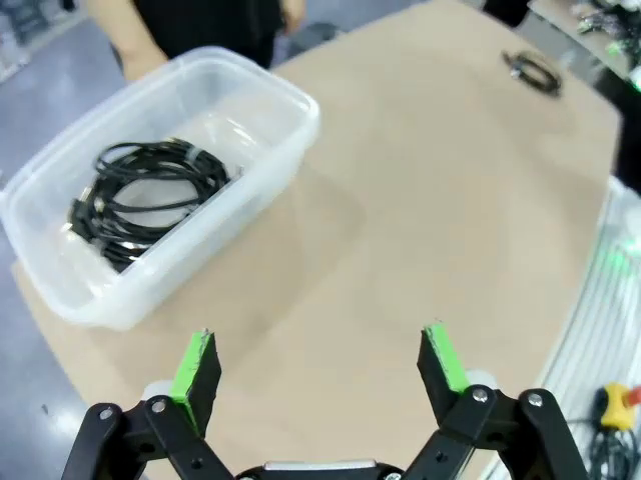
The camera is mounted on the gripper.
The point at <253, 249> or the point at <386, 160>, farther from camera? Use a full sentence.
Answer:
Given the point at <253, 249> and the point at <386, 160>, the farther one from the lens is the point at <386, 160>.
What's the depth of the point at <364, 235> in this frame? Use a full sentence.
Answer:
In camera coordinates, the point at <364, 235> has a depth of 43.2 cm.
I'm wondering how far the point at <24, 116> is from the point at <37, 97>. Use a full sentence.
Answer:
Between the point at <37, 97> and the point at <24, 116>, the distance is 17.0 cm.
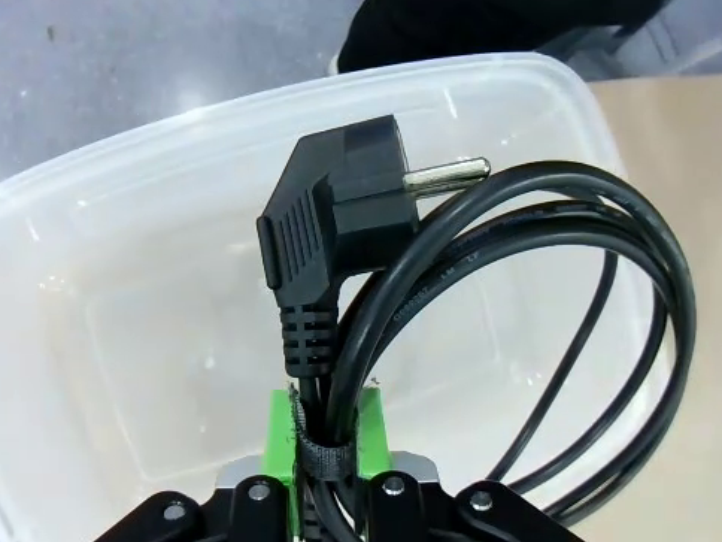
The point at <700, 293> or the bin @ <46, 297>, farther from camera? Use a full sentence.
Answer:
Given the point at <700, 293> and the bin @ <46, 297>, the farther one from the lens is the point at <700, 293>.
What's the depth of the plug @ <337, 200> in this frame? Use a full sentence.
Answer:
In camera coordinates, the plug @ <337, 200> has a depth of 12.2 cm.
I'm wondering how far the plug @ <337, 200> is from the bin @ <46, 297>. Use a full sentence.
Answer:
Between the bin @ <46, 297> and the plug @ <337, 200>, the distance is 23.6 cm.
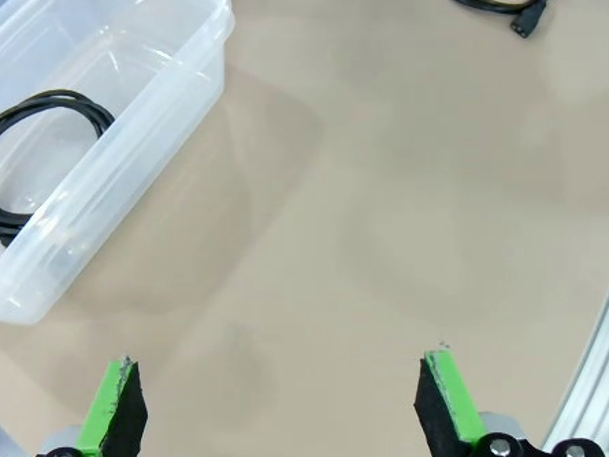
The point at <216, 334> or the point at <407, 30>, farther from camera? Use a full sentence.
Answer:
Given the point at <216, 334> and the point at <407, 30>, the farther one from the lens is the point at <407, 30>.
What's the depth of the point at <574, 84> in this frame? Use a full sentence.
Answer:
In camera coordinates, the point at <574, 84> has a depth of 47.8 cm.
I'm wondering how far the point at <401, 142> is from the point at <240, 166>. Use a full sentence.
Answer:
Between the point at <240, 166> and the point at <401, 142>, the distance is 14.7 cm.
